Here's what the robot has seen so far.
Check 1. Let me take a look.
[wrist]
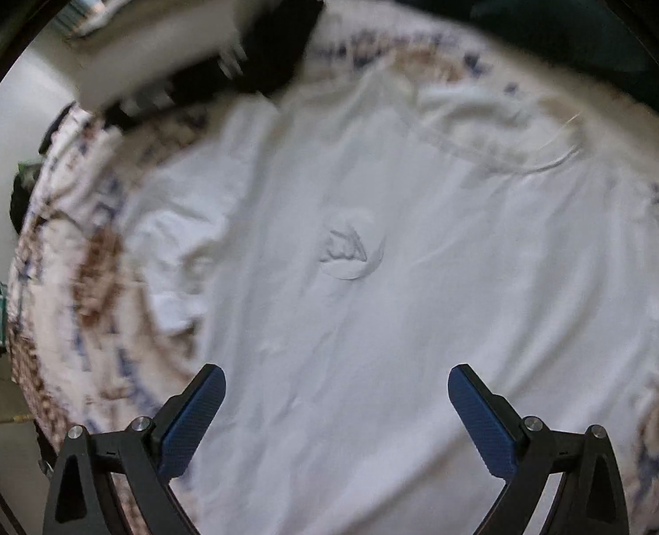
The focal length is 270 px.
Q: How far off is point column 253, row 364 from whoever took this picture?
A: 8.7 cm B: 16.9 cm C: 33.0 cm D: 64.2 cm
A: B
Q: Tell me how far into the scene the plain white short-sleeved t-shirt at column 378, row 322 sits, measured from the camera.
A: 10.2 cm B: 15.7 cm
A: B
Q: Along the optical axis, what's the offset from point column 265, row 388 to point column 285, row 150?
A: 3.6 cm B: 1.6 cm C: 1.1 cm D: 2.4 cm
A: A
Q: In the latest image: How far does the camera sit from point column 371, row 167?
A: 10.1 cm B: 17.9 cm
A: B
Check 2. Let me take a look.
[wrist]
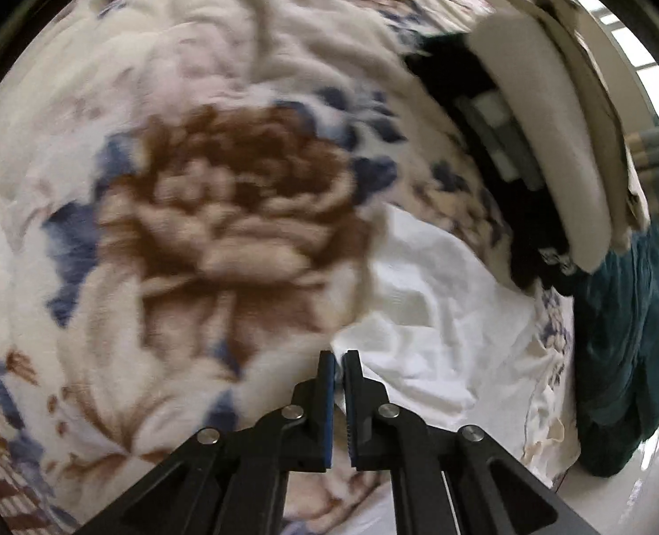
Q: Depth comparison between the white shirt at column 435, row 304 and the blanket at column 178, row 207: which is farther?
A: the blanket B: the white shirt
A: B
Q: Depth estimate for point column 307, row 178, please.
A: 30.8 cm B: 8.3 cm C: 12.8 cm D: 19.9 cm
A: C
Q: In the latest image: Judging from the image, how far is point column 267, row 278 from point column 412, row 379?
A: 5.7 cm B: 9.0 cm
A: B
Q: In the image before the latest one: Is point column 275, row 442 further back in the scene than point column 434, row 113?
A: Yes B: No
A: B
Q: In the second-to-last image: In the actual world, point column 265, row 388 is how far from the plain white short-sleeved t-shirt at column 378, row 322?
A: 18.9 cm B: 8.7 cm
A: B
